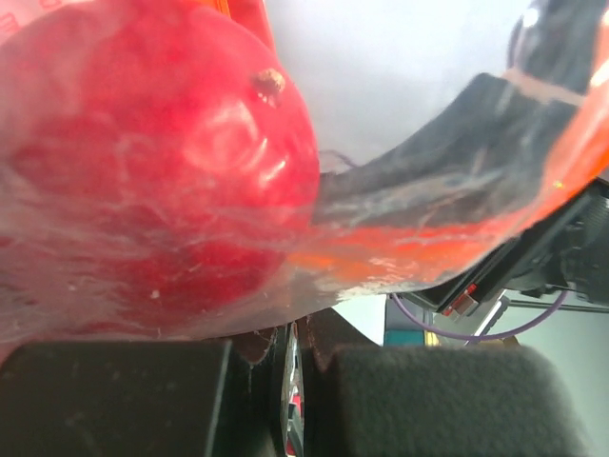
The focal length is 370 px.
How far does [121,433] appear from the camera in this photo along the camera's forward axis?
0.092 ft

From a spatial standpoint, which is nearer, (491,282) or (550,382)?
(550,382)

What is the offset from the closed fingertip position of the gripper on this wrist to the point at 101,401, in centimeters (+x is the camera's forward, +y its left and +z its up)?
(-12.0, 1.4, 0.4)

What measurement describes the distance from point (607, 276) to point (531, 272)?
34mm

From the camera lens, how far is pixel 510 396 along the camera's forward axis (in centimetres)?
3.0

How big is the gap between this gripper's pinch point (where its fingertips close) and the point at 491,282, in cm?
9.4

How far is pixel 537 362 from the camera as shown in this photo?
0.032 meters

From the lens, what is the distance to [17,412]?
0.029m

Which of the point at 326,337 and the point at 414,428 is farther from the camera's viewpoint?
the point at 326,337

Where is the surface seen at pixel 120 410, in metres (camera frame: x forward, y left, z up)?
(0.029, 0.014, -0.014)

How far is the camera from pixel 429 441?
0.028m

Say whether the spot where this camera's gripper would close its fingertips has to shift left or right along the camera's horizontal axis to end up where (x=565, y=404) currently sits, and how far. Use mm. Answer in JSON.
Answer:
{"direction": "right", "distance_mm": 23}

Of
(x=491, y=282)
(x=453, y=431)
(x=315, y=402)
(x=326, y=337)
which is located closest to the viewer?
(x=453, y=431)

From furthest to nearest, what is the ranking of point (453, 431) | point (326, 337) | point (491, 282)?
point (491, 282)
point (326, 337)
point (453, 431)

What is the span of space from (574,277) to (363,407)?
22.3cm

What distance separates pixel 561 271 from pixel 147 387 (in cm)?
23.5

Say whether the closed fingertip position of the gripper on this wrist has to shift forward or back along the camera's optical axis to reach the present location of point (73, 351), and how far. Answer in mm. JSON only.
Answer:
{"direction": "back", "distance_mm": 117}

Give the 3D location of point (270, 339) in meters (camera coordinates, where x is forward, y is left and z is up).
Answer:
(0.079, 0.006, -0.023)

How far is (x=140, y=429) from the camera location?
0.093ft

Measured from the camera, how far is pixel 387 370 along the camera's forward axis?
31 millimetres

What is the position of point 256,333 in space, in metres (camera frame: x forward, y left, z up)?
(0.083, 0.009, -0.023)

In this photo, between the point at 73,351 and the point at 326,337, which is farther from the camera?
the point at 326,337

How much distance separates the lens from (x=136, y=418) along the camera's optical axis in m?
0.029

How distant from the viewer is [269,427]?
62mm

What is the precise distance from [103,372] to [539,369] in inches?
1.45
